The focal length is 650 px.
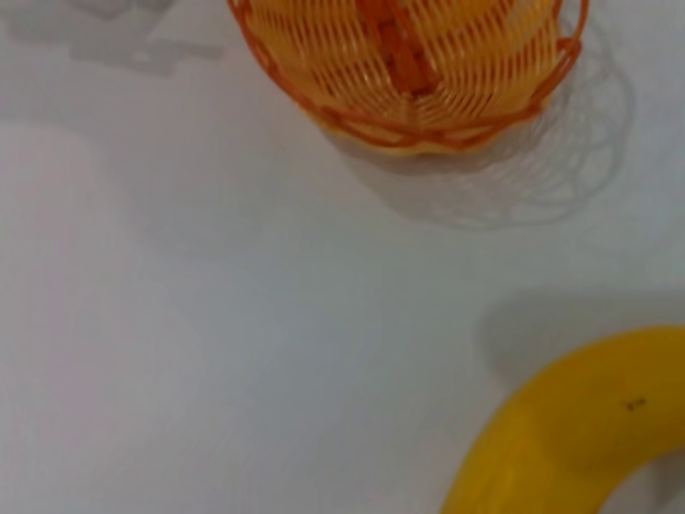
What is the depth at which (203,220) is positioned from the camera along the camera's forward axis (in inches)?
9.99

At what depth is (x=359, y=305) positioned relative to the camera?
0.229m

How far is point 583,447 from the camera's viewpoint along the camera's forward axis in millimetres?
182

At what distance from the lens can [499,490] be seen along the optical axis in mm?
179

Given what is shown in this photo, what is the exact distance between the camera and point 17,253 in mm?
259

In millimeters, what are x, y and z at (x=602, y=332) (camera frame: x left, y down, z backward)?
(-83, 24, -214)

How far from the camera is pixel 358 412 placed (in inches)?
8.39

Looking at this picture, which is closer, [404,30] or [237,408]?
[237,408]

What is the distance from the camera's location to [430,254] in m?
0.234

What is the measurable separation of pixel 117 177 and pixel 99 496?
12.5 cm

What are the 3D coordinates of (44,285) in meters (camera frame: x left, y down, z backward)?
(0.117, 0.010, -0.251)

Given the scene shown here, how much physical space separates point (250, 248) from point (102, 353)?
6.5 cm

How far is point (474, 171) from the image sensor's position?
0.808 ft

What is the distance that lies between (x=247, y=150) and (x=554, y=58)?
0.406 ft

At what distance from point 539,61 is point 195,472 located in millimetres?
191

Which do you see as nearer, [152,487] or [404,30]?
[152,487]

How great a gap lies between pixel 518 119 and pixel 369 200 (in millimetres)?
62

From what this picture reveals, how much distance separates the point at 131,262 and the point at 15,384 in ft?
0.192

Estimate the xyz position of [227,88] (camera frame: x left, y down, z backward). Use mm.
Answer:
(53, -74, -281)

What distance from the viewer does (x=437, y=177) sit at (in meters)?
0.248

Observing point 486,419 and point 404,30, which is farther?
point 404,30
